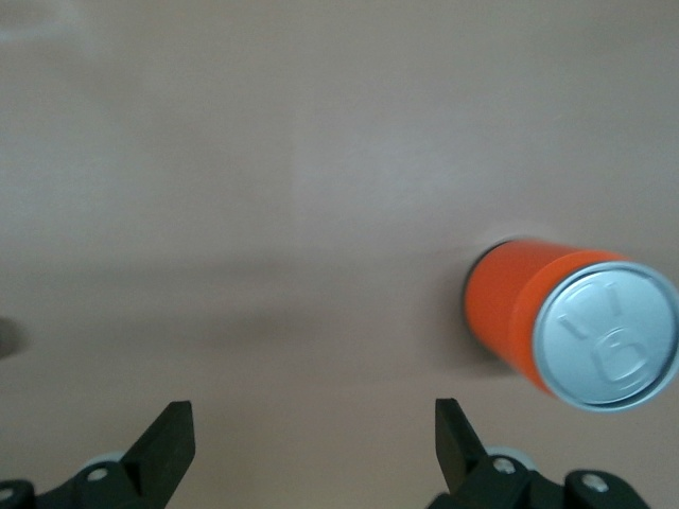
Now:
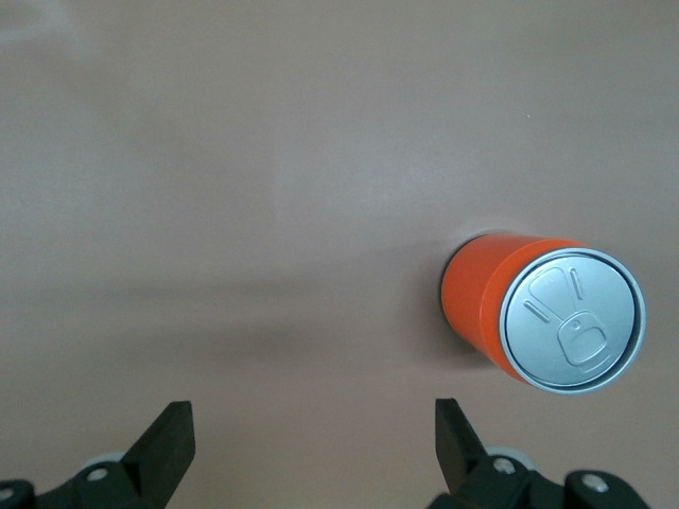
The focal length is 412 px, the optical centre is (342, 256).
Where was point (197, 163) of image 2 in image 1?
[214, 165]
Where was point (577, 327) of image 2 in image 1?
[614, 343]
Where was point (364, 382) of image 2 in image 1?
[383, 389]
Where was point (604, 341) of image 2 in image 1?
[641, 359]
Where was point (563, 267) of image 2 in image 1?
[602, 282]
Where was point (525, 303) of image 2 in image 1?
[562, 318]
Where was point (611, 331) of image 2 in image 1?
[649, 348]
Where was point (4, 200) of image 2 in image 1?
[14, 202]
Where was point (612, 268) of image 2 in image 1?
[652, 284]
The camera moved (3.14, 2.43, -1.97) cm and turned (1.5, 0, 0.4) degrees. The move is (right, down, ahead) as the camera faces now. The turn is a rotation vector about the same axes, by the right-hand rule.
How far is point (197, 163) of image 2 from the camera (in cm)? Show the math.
Same point in image 1: (214, 165)
Lens distortion: small
Corrected for the turn = (214, 165) rotated by (-1.5, 0, -0.4) degrees = (214, 177)
Disparity in x = 214 - 197 = 17 px
Pixels from centre = 214 - 342 = -128 px
Depth = (focal length · move right - pixels from centre · move ahead) / disparity = (412 · 3.14 - (-128) · (-1.97)) / 17 = (1293.68 - 252.16) / 17 = 1041.52 / 17 = 61.3 cm
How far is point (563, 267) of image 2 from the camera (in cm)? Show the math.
Same point in image 1: (602, 282)
Lens distortion: small
Corrected for the turn = (602, 282) rotated by (-1.5, 0, -0.4) degrees = (603, 291)
Disparity in x = 603 - 563 = 40 px
Pixels from centre = 603 - 342 = 261 px
Depth = (focal length · move right - pixels from centre · move ahead) / disparity = (412 · 3.14 - 261 · (-1.97)) / 40 = (1293.68 - (-514.17)) / 40 = 1807.85 / 40 = 45.2 cm
